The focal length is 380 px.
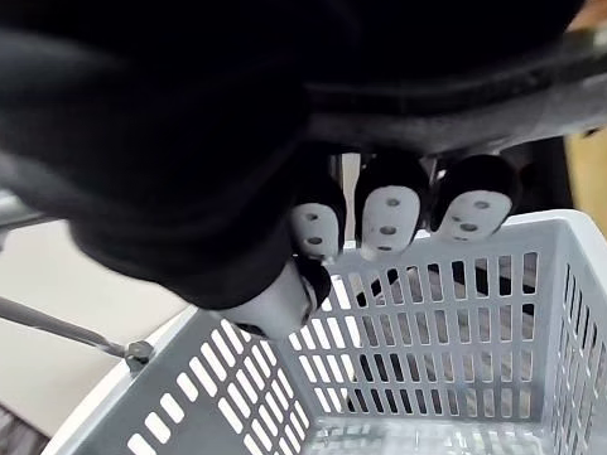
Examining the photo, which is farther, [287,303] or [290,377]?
[290,377]

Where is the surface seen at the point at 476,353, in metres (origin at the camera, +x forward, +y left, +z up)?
(0.292, -0.138, -0.101)

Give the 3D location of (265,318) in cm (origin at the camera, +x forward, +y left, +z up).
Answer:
(9.7, 1.0, -2.4)

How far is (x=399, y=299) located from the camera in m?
0.306

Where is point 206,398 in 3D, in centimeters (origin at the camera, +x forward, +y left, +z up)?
(27.3, 7.2, -12.8)

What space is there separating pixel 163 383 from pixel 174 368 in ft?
0.041

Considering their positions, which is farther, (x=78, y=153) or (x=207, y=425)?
(x=207, y=425)

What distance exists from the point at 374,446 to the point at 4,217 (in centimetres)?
33.4

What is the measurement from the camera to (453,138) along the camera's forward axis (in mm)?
68

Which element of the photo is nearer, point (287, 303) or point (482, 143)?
point (482, 143)

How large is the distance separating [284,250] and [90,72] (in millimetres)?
48

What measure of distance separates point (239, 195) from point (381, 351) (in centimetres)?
30.0

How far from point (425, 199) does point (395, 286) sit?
23.5cm

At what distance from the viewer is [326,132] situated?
6.9 cm

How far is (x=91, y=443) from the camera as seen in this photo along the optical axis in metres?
0.199

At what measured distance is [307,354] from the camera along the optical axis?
354 millimetres

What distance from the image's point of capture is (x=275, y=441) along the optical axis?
32.7cm

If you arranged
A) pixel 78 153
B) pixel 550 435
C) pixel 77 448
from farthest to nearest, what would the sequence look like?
pixel 550 435
pixel 77 448
pixel 78 153

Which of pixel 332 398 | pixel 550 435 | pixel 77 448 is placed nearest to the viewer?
pixel 77 448

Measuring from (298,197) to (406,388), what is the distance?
306 mm

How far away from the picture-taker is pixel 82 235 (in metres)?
0.066

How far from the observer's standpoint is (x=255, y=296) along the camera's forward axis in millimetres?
87

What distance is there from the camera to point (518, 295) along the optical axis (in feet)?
0.883
